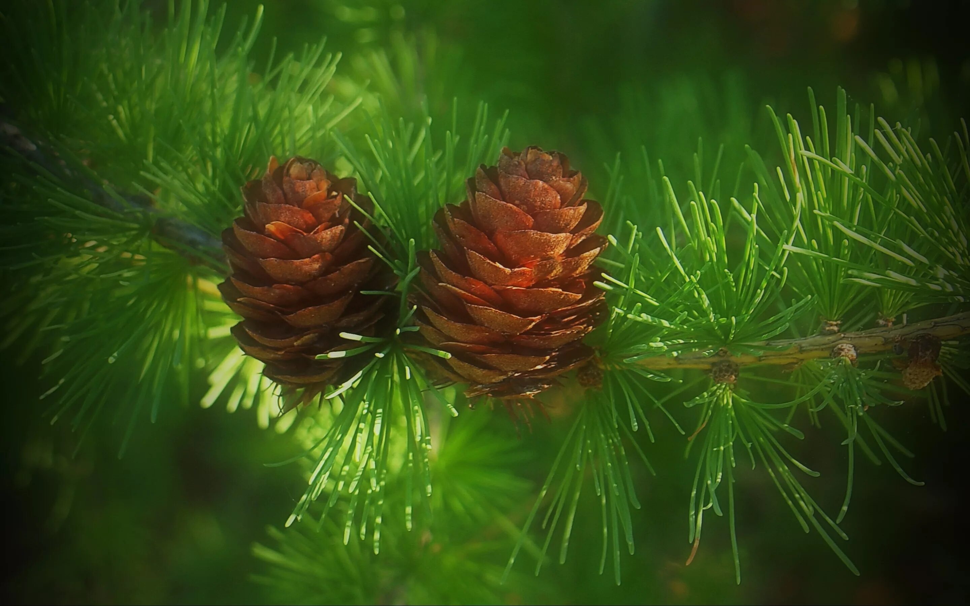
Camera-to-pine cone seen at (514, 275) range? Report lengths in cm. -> Approx. 11.5 cm
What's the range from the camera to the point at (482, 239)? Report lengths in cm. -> Approx. 11.6 cm
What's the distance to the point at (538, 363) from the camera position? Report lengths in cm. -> Approx. 11.9 cm
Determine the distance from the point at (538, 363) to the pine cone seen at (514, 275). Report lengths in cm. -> Approx. 1.3 cm
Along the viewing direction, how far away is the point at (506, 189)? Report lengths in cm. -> Approx. 11.7 cm
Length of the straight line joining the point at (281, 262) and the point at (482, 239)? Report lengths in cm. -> Approx. 2.8 cm
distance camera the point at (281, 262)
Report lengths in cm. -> Approx. 12.0 cm
